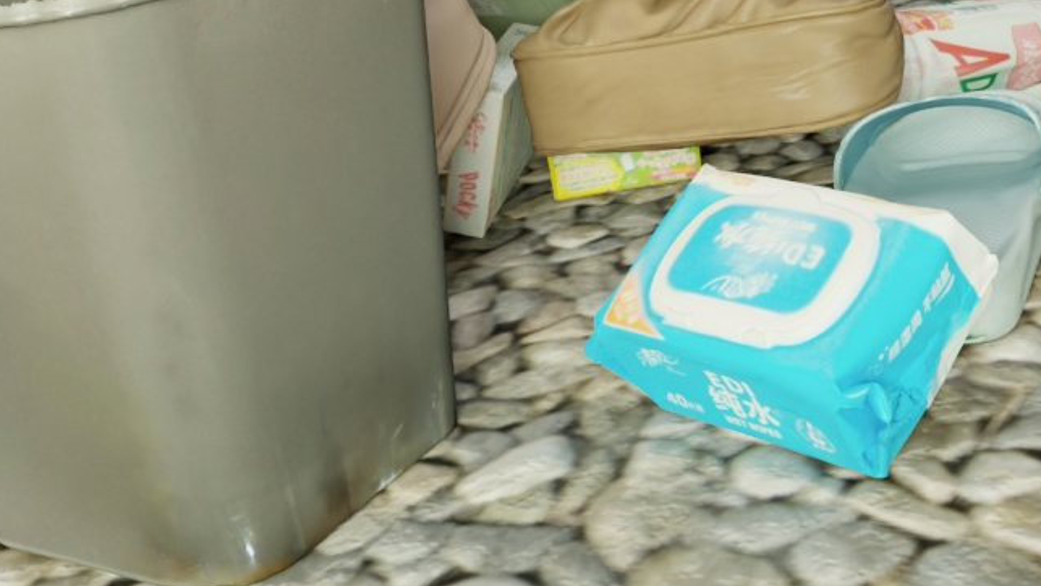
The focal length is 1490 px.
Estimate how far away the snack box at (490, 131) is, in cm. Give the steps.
Edges: (536, 27), (452, 233)
Real size ≈ 13.0 cm
Size in pixels = √((536 − 452)² + (233 − 27)²) = 222 px
Distance from the camera = focal length × real size ÷ size in pixels = 1490 × 13.0 ÷ 222 = 87.3 cm
